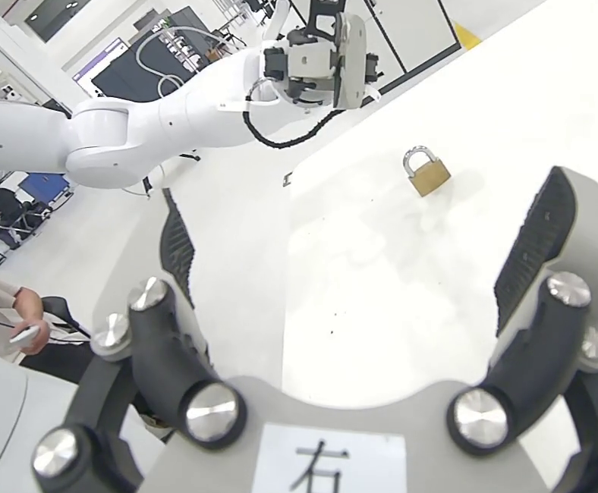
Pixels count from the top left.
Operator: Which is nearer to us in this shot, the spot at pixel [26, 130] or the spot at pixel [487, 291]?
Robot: the spot at pixel [487, 291]
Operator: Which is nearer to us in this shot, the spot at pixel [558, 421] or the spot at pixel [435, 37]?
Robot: the spot at pixel [558, 421]
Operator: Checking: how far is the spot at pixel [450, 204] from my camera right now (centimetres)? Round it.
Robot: 39 centimetres
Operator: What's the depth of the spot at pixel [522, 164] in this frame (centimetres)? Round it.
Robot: 36 centimetres
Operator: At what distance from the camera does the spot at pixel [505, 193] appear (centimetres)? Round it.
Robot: 35 centimetres
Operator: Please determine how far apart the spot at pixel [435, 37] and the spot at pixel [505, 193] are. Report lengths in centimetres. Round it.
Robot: 212 centimetres
